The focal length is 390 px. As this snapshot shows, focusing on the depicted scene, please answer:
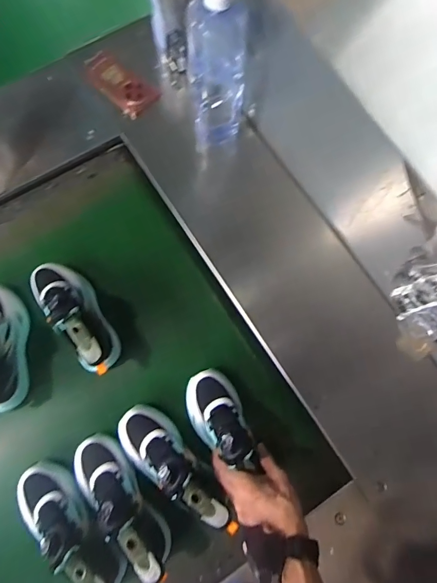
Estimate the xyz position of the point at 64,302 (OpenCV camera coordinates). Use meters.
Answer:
(-0.259, 0.019, 0.659)

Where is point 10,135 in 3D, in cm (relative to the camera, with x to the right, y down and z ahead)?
(-50.5, -37.8, 95.0)

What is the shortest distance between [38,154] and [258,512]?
3.182 ft

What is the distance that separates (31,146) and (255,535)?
39.15 inches

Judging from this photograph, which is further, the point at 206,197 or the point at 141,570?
the point at 206,197

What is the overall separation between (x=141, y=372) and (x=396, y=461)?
0.49 metres

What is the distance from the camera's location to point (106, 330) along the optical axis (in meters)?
0.70

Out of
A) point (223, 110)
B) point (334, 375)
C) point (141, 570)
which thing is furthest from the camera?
point (223, 110)

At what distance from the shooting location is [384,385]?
0.71 meters

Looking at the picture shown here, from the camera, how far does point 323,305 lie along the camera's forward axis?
0.75 meters

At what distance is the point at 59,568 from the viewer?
536 mm

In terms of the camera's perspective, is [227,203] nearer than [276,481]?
No

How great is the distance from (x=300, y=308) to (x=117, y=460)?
0.42 meters

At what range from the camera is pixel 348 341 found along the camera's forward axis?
2.367 ft

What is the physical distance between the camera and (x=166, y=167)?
85.7cm

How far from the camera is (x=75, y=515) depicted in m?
0.60

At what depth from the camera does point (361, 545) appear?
0.74 meters

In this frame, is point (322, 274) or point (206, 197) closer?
point (322, 274)

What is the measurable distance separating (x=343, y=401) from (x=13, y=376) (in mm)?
571

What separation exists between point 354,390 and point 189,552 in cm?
39.2

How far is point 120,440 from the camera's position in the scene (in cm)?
65.0

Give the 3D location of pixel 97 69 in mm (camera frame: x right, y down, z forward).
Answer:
(-256, -472, 833)

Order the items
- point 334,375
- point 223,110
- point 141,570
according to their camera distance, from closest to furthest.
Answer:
point 141,570 < point 334,375 < point 223,110
